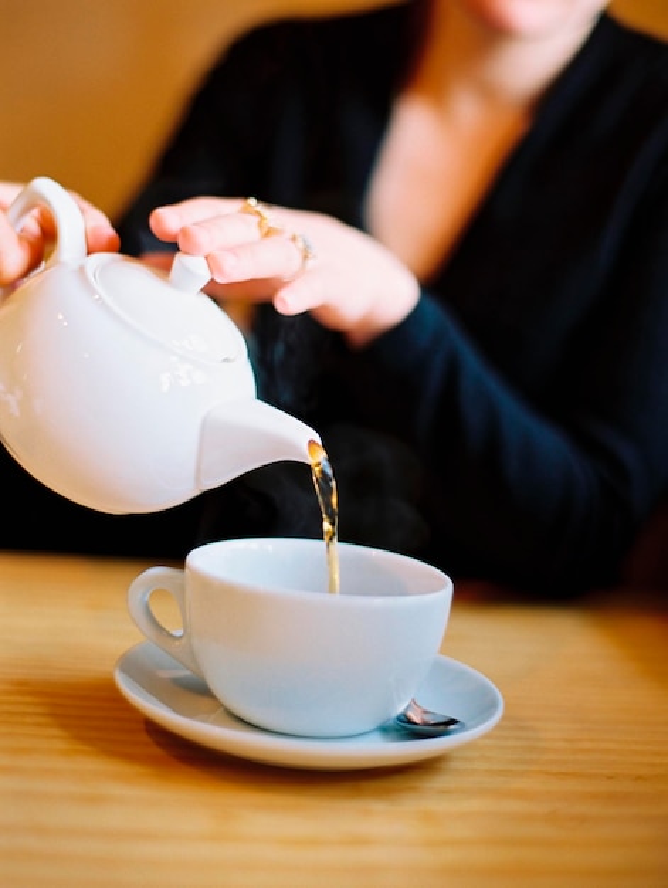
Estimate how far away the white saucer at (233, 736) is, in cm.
53.4
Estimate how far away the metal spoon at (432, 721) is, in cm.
55.2
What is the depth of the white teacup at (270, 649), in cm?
50.0
